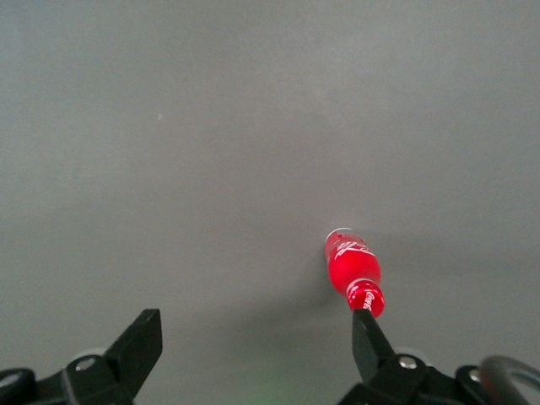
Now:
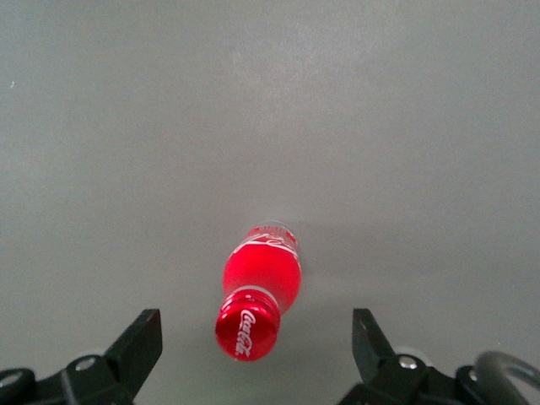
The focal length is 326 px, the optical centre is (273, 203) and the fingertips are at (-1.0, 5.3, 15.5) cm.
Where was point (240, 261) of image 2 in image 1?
[345, 263]
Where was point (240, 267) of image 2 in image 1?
[347, 268]
